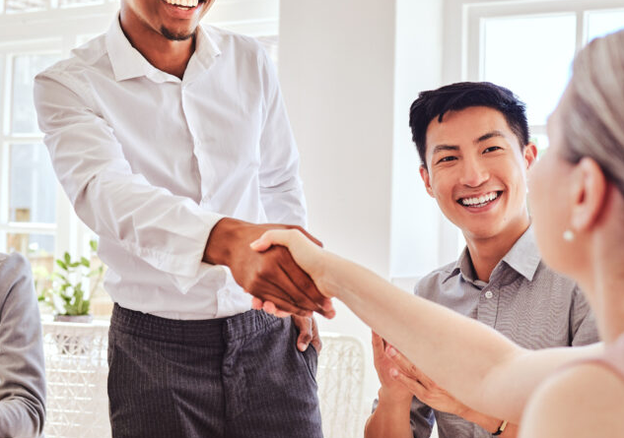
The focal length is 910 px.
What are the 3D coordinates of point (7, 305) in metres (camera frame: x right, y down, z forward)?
(-0.74, 0.21, 2.22)

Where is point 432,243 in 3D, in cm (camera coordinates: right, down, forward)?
(43, 9, 324)

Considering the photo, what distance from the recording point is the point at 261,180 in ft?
7.01

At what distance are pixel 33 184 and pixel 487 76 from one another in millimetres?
2239

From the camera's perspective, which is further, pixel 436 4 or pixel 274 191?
pixel 436 4

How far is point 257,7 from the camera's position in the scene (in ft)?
11.6

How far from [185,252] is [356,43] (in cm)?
157

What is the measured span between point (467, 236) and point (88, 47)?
3.07 feet

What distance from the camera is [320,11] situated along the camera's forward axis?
3058 mm

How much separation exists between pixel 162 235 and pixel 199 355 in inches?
11.8

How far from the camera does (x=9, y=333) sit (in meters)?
2.16

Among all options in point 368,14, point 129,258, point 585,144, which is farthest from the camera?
point 368,14

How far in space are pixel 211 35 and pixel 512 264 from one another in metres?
0.85

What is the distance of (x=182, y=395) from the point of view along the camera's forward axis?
5.84 ft

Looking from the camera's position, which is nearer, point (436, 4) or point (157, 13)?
point (157, 13)

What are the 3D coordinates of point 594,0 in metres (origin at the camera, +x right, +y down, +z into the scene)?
(0.93, -0.72, 2.97)

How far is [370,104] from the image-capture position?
2.97 meters

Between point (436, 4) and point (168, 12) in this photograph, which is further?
point (436, 4)

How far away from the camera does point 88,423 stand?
2974 mm

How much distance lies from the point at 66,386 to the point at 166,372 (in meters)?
1.36

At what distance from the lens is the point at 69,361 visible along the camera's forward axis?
119 inches

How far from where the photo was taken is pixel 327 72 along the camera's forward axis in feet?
9.99

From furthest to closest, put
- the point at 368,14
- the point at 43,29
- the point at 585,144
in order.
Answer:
the point at 43,29 → the point at 368,14 → the point at 585,144
